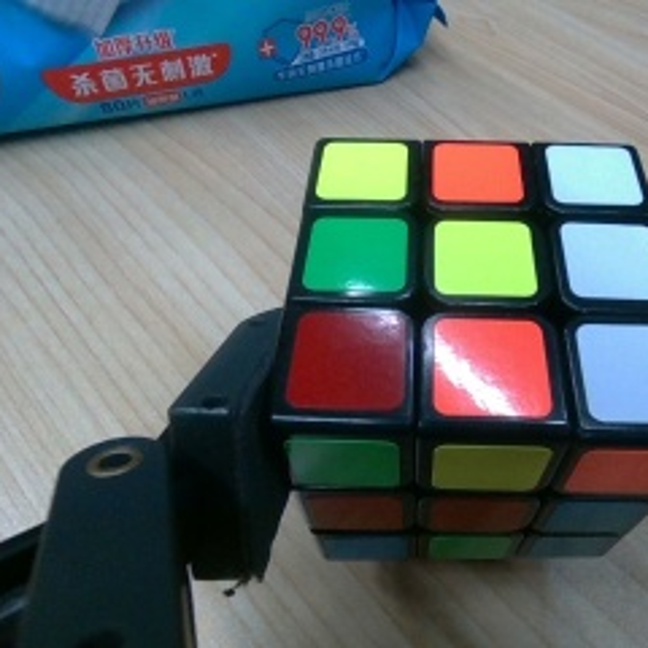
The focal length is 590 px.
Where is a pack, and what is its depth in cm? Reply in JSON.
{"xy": [112, 60], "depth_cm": 19.4}
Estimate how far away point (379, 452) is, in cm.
6.6
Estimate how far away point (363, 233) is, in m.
0.078
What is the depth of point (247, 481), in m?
0.062
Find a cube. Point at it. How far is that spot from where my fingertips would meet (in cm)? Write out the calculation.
Where the fingertips would meet: at (458, 357), depth ≈ 11.2 cm
Cube: at (476, 230), depth ≈ 7.8 cm
Ahead = object depth - fingertip depth = 7.8 - 11.2 = -3.4 cm
Right of the fingertips ≈ 0.0 cm
Down from the fingertips ≈ -1.9 cm
Total distance = √(ahead² + right² + down²) = √((-3.4)² + 0.0² + (-1.9)²) = 3.9 cm
